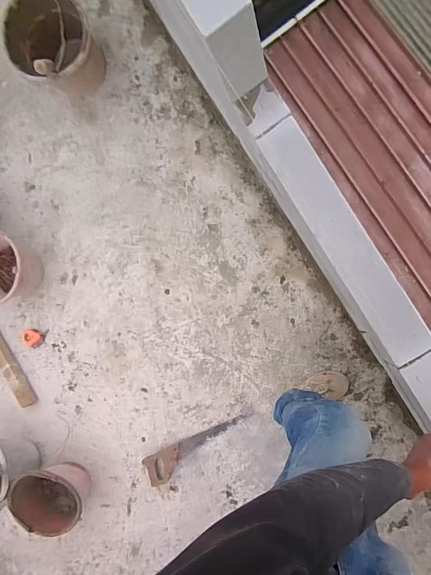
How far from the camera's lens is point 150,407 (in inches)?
53.68

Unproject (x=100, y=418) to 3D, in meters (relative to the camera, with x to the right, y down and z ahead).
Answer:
(-0.404, 0.488, 1.399)

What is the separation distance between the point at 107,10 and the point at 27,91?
1.271ft

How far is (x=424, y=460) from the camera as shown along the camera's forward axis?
0.482 m

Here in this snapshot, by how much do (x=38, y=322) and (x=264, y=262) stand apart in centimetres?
86.3

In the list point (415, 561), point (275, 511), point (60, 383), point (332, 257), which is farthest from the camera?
point (60, 383)

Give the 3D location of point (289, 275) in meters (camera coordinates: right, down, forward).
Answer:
(0.262, -0.032, 1.267)

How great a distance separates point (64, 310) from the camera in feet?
4.875

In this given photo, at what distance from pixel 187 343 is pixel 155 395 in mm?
226

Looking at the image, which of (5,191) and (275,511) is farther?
(5,191)

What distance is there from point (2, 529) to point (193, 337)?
3.330 feet

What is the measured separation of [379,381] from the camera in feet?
3.753

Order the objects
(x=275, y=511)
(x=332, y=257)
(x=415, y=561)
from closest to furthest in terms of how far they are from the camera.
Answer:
(x=275, y=511)
(x=332, y=257)
(x=415, y=561)

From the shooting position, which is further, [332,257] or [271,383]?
[271,383]

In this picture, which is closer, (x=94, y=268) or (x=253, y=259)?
(x=253, y=259)

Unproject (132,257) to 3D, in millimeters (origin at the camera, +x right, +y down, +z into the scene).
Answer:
(-275, -91, 1433)

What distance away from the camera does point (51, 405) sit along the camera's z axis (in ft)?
4.755

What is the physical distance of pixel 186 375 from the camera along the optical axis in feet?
4.384

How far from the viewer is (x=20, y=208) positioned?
5.101ft

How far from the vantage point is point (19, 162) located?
5.166 feet

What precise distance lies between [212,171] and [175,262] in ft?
1.091

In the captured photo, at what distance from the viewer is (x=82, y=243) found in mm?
1485

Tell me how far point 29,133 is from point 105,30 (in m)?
0.441
